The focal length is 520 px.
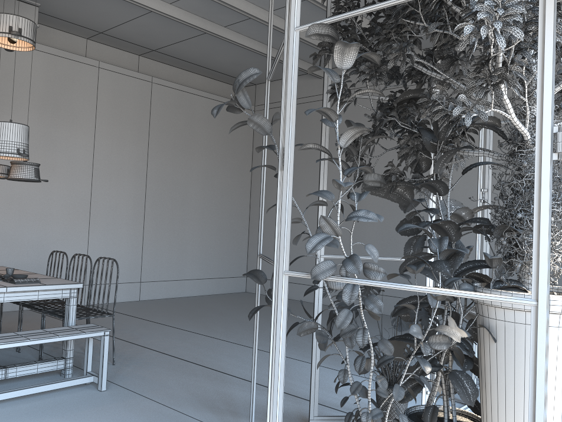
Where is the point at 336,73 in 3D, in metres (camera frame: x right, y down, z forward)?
(0.22, -0.56, 2.12)

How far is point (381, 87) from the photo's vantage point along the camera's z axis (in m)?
8.91

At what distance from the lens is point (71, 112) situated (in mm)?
8017

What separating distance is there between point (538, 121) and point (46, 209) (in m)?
7.45

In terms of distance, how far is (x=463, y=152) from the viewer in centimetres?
282

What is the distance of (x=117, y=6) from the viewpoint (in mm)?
7292

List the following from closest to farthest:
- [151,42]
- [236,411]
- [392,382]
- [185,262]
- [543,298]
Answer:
[543,298]
[392,382]
[236,411]
[151,42]
[185,262]

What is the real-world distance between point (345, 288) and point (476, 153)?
1123mm

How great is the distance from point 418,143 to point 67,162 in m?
6.40

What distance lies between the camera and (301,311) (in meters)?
8.60

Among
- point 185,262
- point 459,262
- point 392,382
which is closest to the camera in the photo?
point 459,262

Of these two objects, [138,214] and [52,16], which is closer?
[52,16]

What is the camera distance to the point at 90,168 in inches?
325

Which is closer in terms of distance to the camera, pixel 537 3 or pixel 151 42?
pixel 537 3

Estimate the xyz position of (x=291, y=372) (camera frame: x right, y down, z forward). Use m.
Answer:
(0.10, 1.51, 4.91)

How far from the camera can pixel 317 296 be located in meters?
3.49

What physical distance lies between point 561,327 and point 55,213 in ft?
23.7

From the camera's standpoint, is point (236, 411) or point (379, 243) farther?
point (379, 243)

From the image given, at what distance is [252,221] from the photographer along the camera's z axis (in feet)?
35.4

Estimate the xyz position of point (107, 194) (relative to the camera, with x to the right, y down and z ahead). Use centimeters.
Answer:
(-280, -26, 848)

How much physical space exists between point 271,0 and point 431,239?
1837 millimetres

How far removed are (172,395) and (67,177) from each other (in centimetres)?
497

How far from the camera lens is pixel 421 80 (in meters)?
3.12
